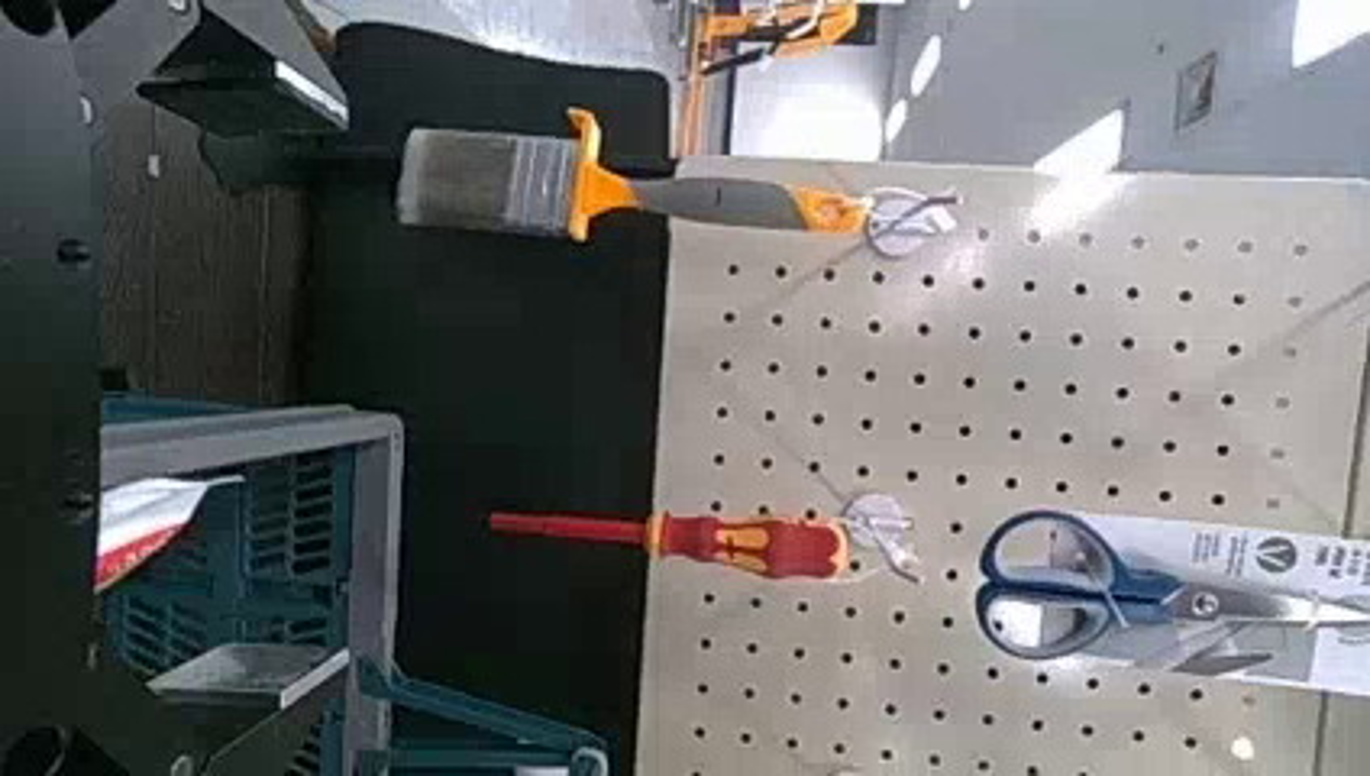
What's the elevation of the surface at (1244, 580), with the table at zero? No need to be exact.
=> 4 inches
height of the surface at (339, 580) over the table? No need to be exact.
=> 5 inches
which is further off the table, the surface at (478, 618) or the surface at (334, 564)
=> the surface at (334, 564)
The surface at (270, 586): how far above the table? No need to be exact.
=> 5 inches
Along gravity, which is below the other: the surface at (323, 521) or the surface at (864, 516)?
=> the surface at (864, 516)
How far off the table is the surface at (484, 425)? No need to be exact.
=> 0 inches
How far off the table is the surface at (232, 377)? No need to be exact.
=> 1 inch
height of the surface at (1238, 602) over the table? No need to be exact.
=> 4 inches
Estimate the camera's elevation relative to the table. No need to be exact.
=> 17 inches
